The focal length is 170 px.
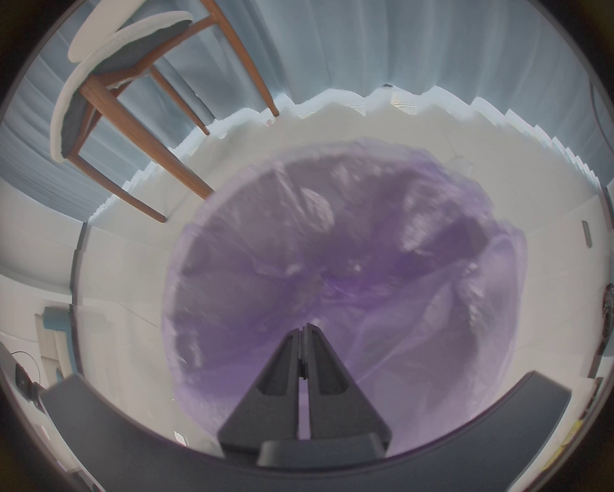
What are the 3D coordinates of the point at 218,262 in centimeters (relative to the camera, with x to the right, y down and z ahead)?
(-6.7, 1.2, 11.8)

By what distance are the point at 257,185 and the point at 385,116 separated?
1.637 ft

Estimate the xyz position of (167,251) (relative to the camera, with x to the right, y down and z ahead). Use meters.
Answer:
(-0.462, 0.019, 0.453)

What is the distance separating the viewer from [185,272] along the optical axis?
107 mm

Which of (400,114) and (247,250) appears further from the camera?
(400,114)

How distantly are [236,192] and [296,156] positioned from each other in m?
0.05

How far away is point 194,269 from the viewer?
0.11 metres

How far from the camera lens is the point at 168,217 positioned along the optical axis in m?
0.50

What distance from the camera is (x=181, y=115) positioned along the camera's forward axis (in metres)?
0.48

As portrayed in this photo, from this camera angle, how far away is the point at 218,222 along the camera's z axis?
0.11 metres

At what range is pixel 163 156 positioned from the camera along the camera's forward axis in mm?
185

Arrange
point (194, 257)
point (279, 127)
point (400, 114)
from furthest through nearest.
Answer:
point (279, 127) → point (400, 114) → point (194, 257)

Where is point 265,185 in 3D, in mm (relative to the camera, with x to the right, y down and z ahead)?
(-27, -41, 107)

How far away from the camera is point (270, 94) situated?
1.373 feet

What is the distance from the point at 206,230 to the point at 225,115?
721 millimetres

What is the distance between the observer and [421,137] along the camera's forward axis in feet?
1.08

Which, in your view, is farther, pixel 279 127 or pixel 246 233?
pixel 279 127

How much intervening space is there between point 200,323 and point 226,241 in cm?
6.7

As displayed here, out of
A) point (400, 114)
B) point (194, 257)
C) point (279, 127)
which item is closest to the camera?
point (194, 257)

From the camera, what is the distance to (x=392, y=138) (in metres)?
0.35

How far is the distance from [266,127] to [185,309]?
590 millimetres

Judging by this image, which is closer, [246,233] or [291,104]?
[246,233]

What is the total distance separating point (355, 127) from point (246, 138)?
36.2cm
